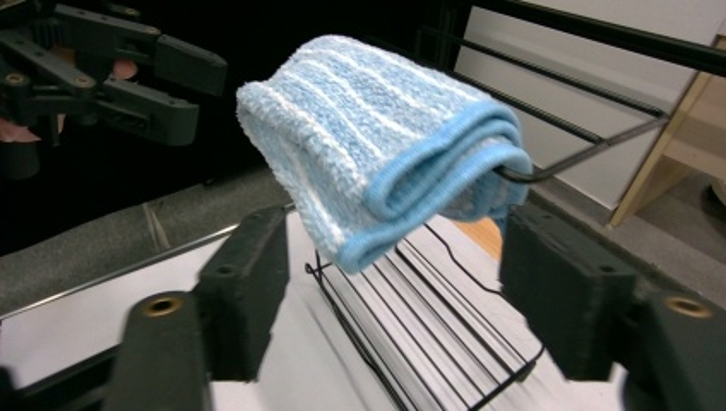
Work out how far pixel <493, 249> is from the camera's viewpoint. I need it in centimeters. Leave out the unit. 48.6
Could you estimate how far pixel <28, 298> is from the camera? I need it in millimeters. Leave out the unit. 1160
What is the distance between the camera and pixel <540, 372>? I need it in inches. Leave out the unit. 13.8
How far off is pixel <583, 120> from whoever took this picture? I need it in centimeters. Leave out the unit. 129.9
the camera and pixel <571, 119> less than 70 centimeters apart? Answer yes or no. no
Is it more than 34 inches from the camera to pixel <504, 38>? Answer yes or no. yes
